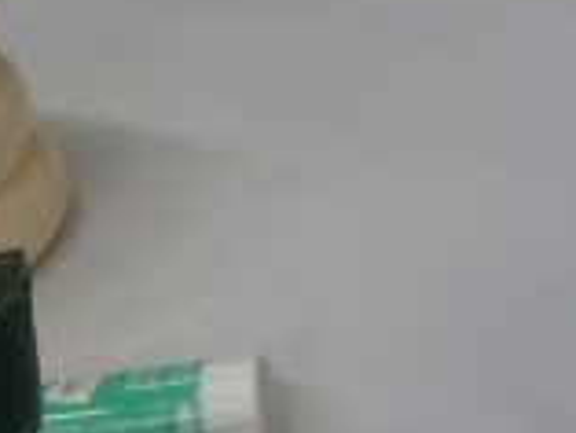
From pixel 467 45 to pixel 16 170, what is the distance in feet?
0.611

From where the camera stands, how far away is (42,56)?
42.1cm

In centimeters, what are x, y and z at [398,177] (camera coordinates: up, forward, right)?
(1.3, 27.7, 3.9)

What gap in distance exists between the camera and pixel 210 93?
35.2 cm

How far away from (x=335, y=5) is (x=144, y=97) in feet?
0.343

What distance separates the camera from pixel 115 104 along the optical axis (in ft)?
1.194

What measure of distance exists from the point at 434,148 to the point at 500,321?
0.086 meters

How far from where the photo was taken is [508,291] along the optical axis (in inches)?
8.87

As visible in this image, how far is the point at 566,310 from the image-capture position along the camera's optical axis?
8.48 inches

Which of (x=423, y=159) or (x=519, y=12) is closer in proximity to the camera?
(x=423, y=159)

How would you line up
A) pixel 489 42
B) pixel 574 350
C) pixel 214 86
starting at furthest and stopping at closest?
pixel 214 86 → pixel 489 42 → pixel 574 350

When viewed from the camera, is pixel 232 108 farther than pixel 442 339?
Yes

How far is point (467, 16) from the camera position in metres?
0.354

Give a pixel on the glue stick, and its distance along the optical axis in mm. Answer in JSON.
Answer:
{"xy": [155, 416], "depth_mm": 193}

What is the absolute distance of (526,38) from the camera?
329 millimetres

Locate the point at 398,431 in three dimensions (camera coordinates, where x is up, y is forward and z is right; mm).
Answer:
(-54, 199, 28)

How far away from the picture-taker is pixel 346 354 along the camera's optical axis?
22.2 centimetres

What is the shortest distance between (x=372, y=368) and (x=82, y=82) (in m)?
0.235
